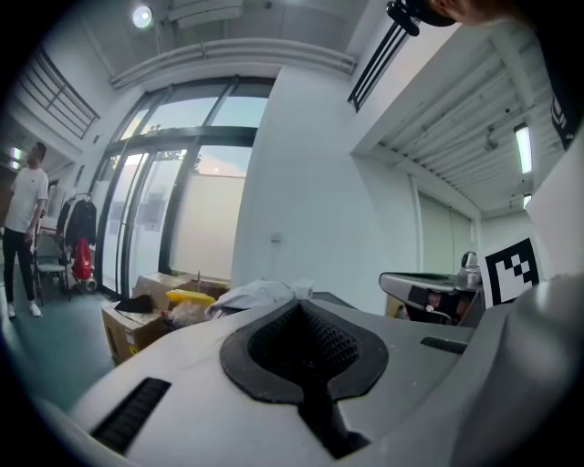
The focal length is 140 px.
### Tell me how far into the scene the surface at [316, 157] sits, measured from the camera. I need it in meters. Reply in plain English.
Close to 1.46 metres.

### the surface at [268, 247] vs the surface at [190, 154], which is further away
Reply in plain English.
The surface at [190, 154] lies farther out.

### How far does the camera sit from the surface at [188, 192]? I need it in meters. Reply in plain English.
I'd say 1.49 metres.

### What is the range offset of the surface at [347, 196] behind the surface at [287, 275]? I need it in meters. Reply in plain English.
Roughly 0.22 metres farther from the camera.

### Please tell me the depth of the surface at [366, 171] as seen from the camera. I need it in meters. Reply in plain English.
1.57 metres, roughly.

